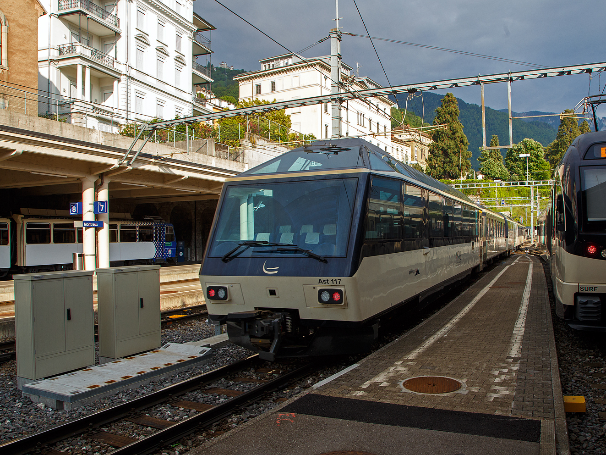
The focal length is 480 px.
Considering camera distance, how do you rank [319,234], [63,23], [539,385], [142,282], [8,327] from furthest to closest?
1. [63,23]
2. [8,327]
3. [142,282]
4. [319,234]
5. [539,385]

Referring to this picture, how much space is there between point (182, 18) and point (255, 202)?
41079 mm

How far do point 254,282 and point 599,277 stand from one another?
4.96 meters

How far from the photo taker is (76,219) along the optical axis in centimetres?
2526

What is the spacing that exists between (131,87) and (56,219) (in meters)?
16.4

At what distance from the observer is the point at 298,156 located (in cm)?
703

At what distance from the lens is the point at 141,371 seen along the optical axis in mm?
6114

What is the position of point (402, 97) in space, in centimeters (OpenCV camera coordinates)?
(313, -408, 1513)

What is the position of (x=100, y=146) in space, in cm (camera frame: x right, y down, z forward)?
(-773, -310, 1823)

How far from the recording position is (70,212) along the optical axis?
1941 cm

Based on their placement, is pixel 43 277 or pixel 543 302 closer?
pixel 43 277

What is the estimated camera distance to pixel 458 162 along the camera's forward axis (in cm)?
6564

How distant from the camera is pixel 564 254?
7.40 metres

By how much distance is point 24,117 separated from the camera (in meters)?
16.0

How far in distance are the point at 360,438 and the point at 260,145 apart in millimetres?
25306

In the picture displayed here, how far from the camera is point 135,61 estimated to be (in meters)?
37.7

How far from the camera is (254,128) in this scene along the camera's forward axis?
30.9m

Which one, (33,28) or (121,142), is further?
(33,28)

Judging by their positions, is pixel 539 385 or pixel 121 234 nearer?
pixel 539 385

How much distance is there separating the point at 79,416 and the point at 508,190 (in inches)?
2870

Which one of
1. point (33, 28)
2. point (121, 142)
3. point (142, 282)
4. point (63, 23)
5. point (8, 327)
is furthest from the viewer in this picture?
point (63, 23)

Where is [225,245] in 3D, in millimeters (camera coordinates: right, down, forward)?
(-1061, 247, 6563)

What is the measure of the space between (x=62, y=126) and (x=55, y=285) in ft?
43.3
